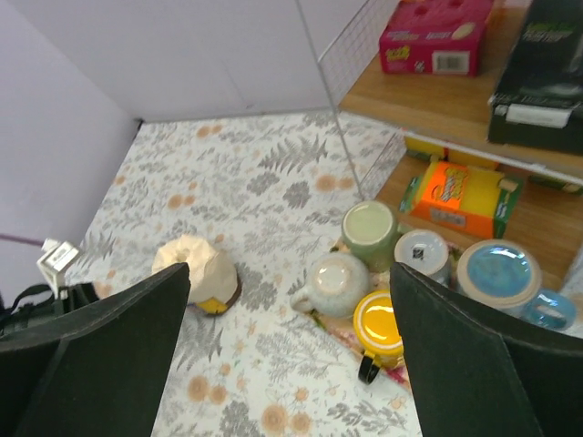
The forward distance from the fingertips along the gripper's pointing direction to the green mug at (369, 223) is 24.8 centimeters.
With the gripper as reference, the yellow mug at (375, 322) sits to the right.
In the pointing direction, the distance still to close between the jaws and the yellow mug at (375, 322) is 11.1 centimeters.
